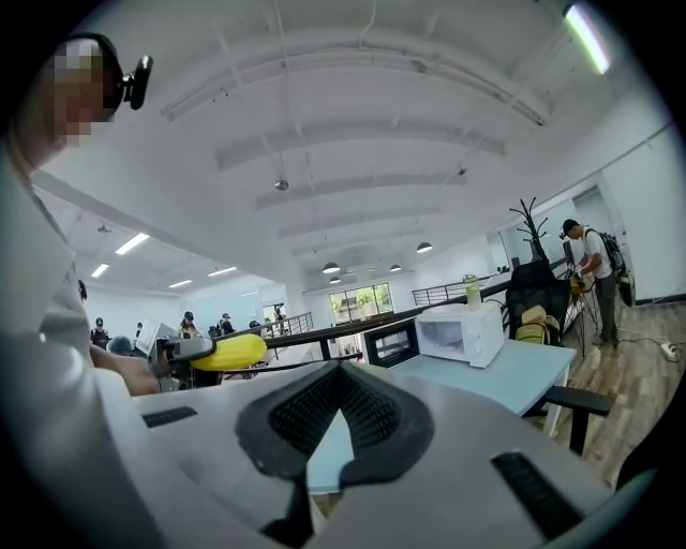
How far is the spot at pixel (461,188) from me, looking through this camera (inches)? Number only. 147.6
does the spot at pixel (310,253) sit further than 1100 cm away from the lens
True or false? false
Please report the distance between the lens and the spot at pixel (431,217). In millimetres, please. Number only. 5083
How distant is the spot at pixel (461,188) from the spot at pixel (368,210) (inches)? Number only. 114.5
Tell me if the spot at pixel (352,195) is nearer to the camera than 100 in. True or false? false
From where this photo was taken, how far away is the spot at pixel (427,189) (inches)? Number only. 147.7
